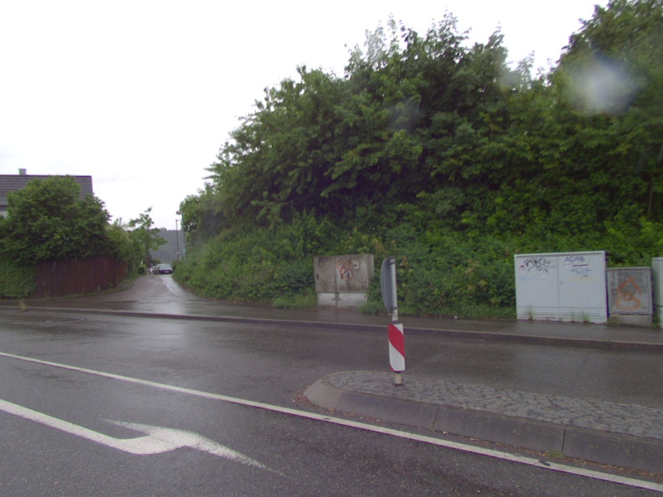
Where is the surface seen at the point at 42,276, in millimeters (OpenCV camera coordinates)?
(-13074, 1216, 20915)

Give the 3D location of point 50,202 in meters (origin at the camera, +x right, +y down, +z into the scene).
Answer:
(-12.55, -2.03, 20.70)

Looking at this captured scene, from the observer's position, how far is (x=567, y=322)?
11.7m

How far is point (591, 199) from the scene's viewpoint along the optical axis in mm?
14647

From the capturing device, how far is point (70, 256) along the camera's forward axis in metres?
21.2

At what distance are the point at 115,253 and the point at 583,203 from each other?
1954 cm

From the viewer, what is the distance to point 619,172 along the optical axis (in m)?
14.3

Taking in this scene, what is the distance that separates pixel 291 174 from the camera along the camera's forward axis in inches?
635

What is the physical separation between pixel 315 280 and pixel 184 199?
20.1 meters

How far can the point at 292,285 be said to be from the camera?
15.8 metres

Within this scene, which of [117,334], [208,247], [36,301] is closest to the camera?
[117,334]

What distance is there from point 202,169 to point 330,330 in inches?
636

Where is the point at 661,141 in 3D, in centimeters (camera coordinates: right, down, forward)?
(857, -273, 1410)

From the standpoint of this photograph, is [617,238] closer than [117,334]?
No

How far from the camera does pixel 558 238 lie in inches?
580

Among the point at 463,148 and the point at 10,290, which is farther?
the point at 10,290

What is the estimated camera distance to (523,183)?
15.4 m

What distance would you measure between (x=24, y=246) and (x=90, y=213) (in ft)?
10.3

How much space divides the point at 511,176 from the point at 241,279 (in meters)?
9.34

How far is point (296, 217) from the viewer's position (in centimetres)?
1769

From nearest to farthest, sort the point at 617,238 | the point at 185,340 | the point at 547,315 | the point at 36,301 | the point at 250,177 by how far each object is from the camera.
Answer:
the point at 185,340
the point at 547,315
the point at 617,238
the point at 250,177
the point at 36,301

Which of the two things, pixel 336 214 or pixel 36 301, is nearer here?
pixel 336 214

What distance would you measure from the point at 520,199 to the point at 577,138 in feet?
7.18
